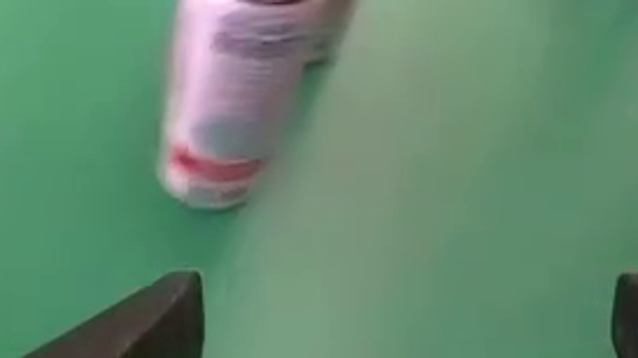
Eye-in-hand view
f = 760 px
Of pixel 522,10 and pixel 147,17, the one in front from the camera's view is pixel 147,17.
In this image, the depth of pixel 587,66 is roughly 54cm.
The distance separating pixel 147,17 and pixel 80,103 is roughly 8cm.
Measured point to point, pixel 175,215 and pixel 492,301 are 18cm apart.
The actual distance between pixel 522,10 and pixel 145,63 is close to 28cm.
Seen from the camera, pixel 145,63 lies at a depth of 44cm.
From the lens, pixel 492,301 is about 41cm away.
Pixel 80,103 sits 42cm from the camera.
